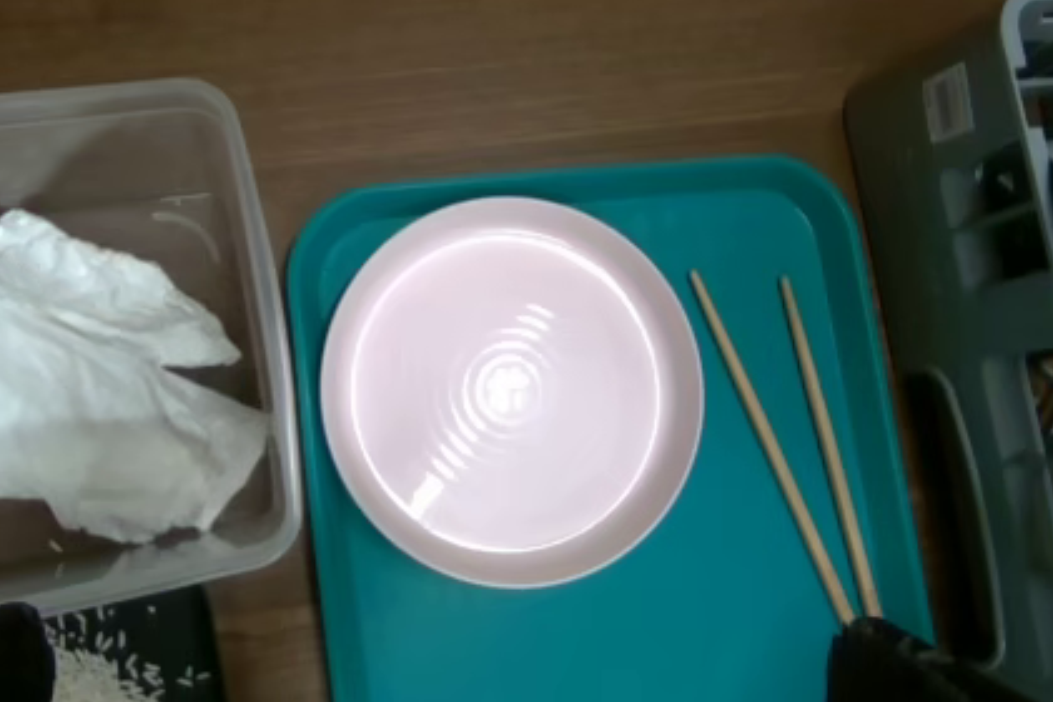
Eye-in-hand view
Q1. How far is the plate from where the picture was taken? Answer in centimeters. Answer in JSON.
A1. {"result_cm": 40.5}

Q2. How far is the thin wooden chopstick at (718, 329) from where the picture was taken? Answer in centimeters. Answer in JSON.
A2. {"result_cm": 43.2}

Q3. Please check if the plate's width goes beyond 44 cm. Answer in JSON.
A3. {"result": false}

